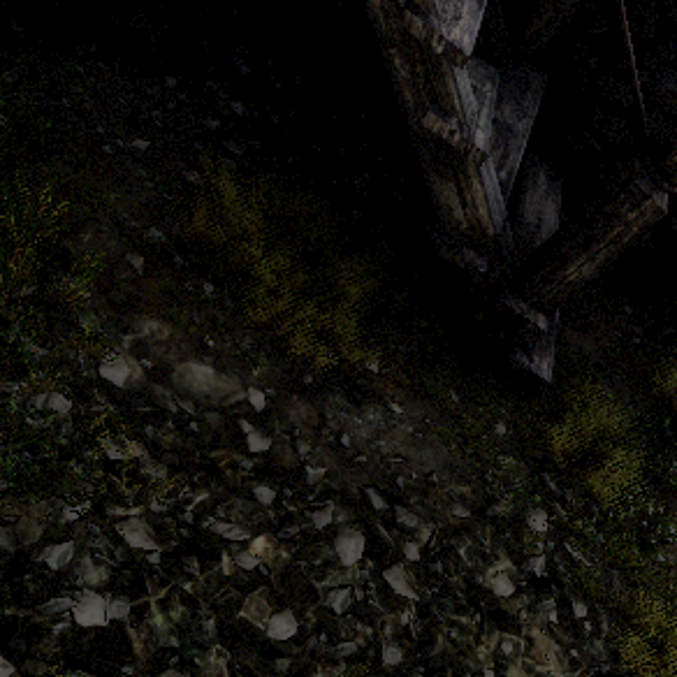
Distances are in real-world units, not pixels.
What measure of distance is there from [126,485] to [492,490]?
224 centimetres

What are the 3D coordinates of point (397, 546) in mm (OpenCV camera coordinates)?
(314, 1117, 3842)

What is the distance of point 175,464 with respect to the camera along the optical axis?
138 inches

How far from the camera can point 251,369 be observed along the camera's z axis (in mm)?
4077

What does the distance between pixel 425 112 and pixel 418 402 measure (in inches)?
63.1

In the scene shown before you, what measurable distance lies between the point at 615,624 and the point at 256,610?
2455 millimetres

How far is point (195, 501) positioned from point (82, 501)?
1.71 ft

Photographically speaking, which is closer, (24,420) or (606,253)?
(24,420)

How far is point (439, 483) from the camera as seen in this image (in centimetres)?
427

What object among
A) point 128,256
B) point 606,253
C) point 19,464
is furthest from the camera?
point 606,253

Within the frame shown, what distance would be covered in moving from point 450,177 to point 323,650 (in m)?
2.64

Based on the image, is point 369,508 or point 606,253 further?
point 606,253

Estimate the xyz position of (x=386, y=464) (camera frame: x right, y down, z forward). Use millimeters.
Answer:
(272, 727, 4148)

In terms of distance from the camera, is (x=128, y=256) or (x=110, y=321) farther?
(x=128, y=256)

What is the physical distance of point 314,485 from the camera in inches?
150

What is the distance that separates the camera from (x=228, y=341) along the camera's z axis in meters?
4.08

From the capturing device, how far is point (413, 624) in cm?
356

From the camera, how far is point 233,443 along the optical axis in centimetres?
373

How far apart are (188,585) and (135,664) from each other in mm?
409

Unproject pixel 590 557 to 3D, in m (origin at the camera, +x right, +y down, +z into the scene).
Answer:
(1.66, 1.44, 4.56)

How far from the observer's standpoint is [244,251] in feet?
14.6

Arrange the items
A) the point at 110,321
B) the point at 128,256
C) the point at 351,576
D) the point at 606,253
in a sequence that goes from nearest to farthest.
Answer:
the point at 351,576, the point at 110,321, the point at 128,256, the point at 606,253

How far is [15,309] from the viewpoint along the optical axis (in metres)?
3.36
